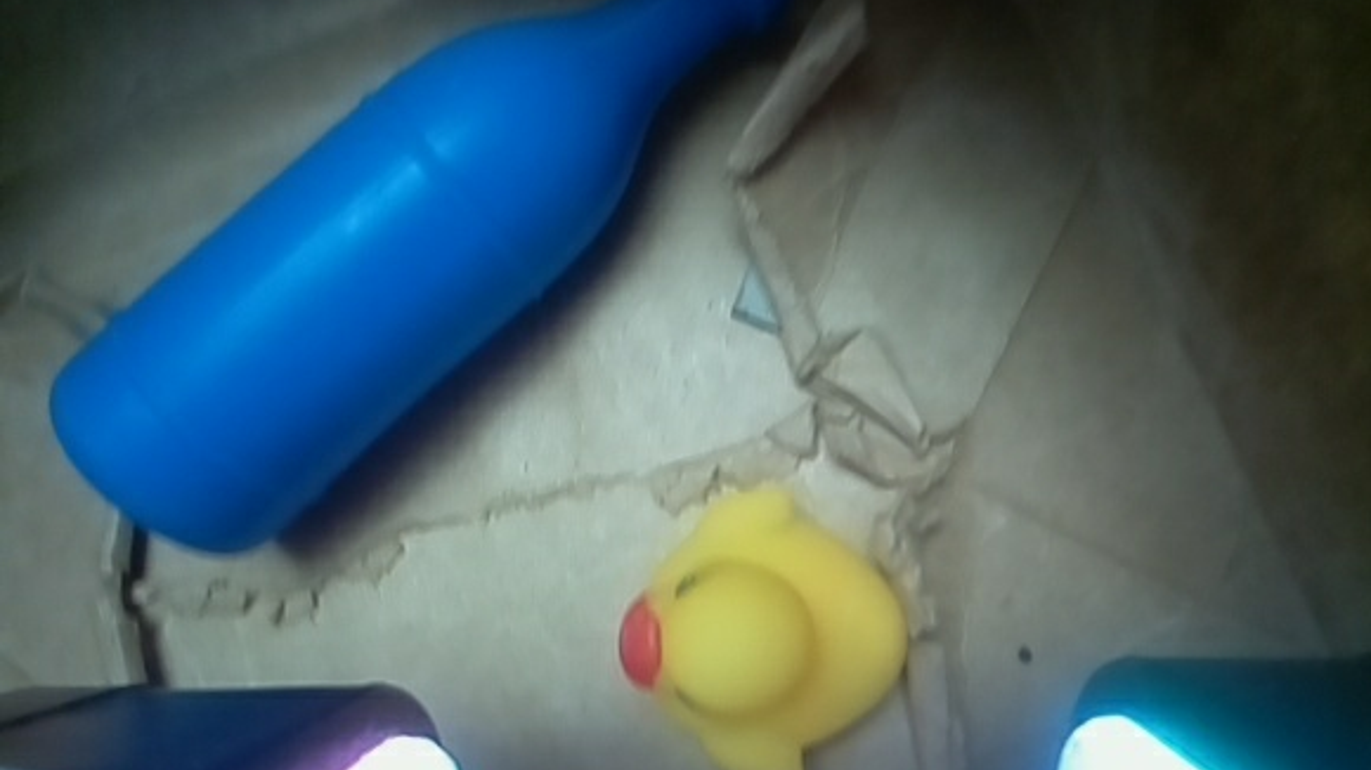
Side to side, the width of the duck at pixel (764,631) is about 32 mm.
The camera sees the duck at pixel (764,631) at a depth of 91 mm.
